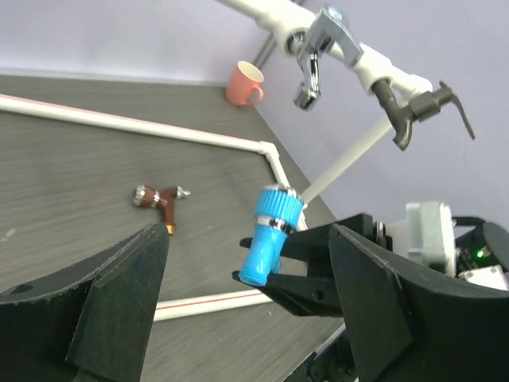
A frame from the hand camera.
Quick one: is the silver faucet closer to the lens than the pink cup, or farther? closer
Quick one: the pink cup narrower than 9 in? yes
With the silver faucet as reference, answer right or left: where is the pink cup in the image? left
